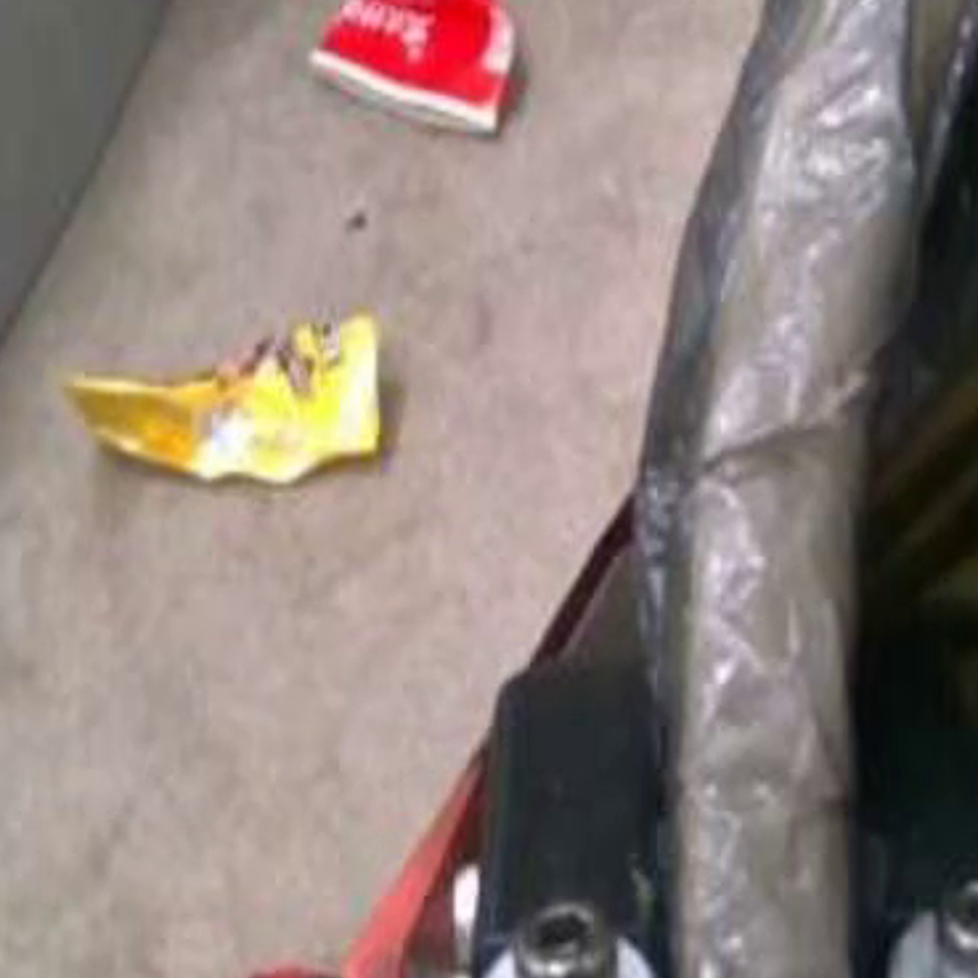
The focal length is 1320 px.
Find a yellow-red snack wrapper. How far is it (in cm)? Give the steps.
Location: (290, 409)
Edge pixels: (111, 447), (377, 385)
Size in the image = sqrt((377 - 111)^2 + (447 - 385)^2) = 273 px
True size: about 18.0 cm
Distance = focal length * true size / size in the image = 1320 * 18.0 / 273 = 87.0 cm
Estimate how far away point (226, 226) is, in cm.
98.9
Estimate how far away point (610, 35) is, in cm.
104.8
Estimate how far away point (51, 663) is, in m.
0.804
